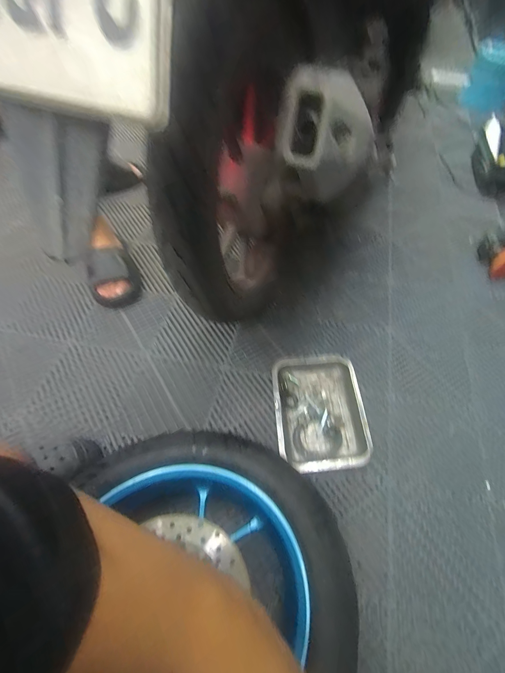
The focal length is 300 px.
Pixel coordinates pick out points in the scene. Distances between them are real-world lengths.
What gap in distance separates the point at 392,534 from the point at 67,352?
812mm

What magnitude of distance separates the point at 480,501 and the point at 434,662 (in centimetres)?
28.6

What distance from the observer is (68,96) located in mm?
244

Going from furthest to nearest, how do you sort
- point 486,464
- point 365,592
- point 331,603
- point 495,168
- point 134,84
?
point 495,168, point 486,464, point 365,592, point 331,603, point 134,84

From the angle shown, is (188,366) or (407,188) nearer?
(188,366)

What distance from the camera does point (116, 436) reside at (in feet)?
2.112

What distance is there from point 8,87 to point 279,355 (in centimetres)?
58.1

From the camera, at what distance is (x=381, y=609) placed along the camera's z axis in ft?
1.323

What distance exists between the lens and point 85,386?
720 mm

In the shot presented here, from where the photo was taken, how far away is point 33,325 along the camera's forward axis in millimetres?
843

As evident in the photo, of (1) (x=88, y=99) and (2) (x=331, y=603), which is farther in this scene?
(2) (x=331, y=603)

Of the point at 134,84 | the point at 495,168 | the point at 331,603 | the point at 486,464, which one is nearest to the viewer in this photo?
the point at 134,84

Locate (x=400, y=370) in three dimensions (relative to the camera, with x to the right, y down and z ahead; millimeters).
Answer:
(368, 93, 684)

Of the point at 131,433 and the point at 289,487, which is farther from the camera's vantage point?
the point at 131,433

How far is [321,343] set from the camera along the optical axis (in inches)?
29.66

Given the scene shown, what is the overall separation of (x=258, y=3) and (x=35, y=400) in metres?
0.815

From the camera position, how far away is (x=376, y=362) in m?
0.703

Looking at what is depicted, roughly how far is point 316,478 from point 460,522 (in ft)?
0.946

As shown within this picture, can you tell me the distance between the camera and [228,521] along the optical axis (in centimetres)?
44.7

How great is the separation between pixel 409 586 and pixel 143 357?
0.730m

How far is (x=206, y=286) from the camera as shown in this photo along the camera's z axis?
51.1 centimetres

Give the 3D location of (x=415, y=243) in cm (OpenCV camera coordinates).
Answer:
(54.5, -28.9, 97.3)

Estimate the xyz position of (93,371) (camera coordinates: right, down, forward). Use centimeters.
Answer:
(-36.4, 9.8, 74.2)
